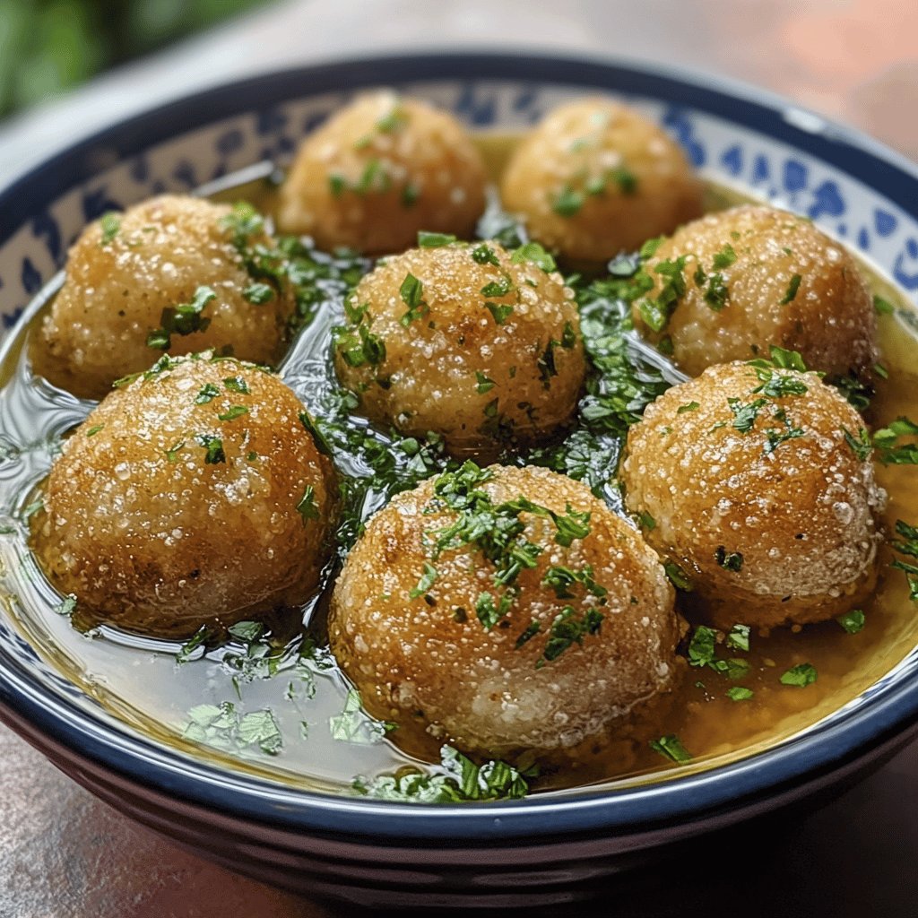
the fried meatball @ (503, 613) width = 5 cm.
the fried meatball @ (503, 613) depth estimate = 25 cm.
